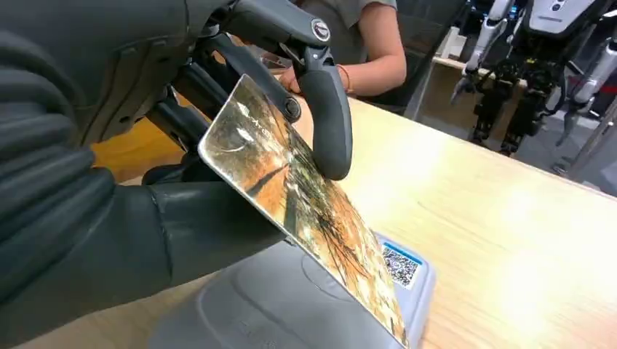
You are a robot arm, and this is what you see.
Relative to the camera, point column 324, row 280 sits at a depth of 0.136 m.
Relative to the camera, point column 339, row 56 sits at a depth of 0.761 m.
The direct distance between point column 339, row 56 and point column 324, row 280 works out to 0.715 m.
